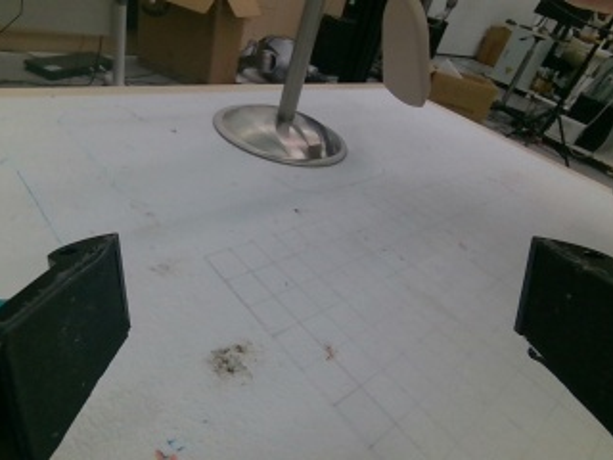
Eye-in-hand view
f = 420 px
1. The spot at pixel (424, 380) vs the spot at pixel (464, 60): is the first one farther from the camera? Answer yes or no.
No.
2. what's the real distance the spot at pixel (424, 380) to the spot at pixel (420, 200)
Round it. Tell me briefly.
Close to 0.23 m.
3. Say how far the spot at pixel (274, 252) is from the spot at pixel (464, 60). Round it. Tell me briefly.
Straight line: 4.83 m.
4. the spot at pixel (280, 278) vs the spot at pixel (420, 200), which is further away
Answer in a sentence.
The spot at pixel (420, 200) is farther.
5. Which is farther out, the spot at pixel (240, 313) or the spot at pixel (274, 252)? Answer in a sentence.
The spot at pixel (274, 252) lies farther out.
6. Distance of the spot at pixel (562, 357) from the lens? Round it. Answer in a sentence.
Its depth is about 0.08 m.
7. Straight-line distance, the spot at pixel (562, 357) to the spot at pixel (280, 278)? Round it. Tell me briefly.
Approximately 0.19 m.
